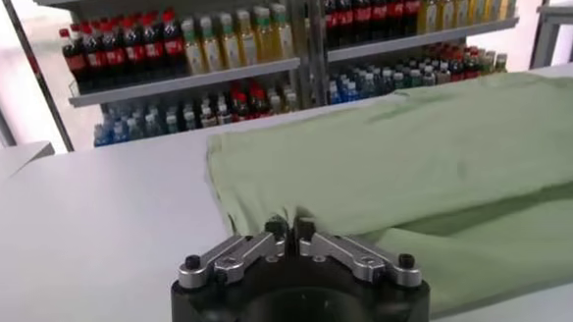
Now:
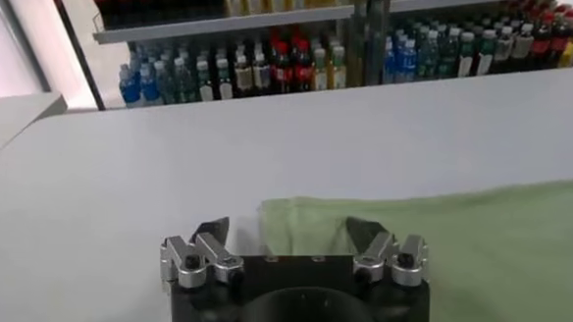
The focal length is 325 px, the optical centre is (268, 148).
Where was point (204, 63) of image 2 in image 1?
[173, 117]
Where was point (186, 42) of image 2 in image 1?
[156, 101]
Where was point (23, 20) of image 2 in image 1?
out of view
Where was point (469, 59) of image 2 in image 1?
hidden
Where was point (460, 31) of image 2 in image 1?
[392, 72]
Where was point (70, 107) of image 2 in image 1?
[42, 173]
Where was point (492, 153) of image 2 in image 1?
[372, 143]
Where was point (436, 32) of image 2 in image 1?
[371, 75]
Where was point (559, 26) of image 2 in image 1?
[469, 63]
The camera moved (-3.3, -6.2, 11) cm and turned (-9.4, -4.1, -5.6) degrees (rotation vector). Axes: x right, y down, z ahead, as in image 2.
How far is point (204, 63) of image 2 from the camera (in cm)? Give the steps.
In image 1: (173, 117)
Lens distortion: small
Corrected for the turn = (173, 117) rotated by (9.4, 4.1, 5.6) degrees = (201, 55)
Parallax in y = 55 − 63 = -8 px, too small to triangulate
Estimated depth ≈ 118.4 cm
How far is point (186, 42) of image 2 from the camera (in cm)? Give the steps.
In image 1: (156, 101)
Lens distortion: small
Corrected for the turn = (156, 101) rotated by (9.4, 4.1, 5.6) degrees = (185, 36)
Parallax in y = 36 − 42 = -6 px, too small to triangulate
Estimated depth ≈ 134.2 cm
